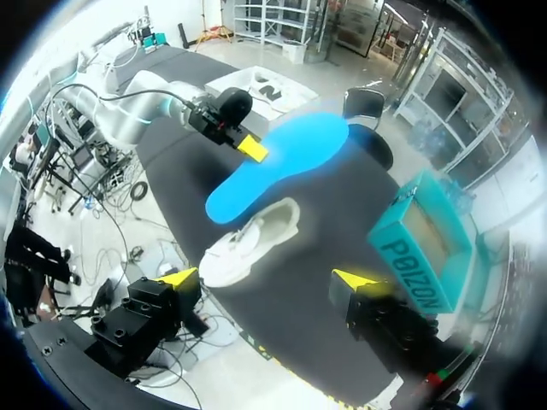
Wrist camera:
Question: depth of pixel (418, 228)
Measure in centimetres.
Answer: 48.9 cm

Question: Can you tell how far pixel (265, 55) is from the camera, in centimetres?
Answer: 251.2 cm

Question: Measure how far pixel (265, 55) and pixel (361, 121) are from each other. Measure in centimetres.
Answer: 229.0 cm

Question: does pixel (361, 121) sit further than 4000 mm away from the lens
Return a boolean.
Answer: false

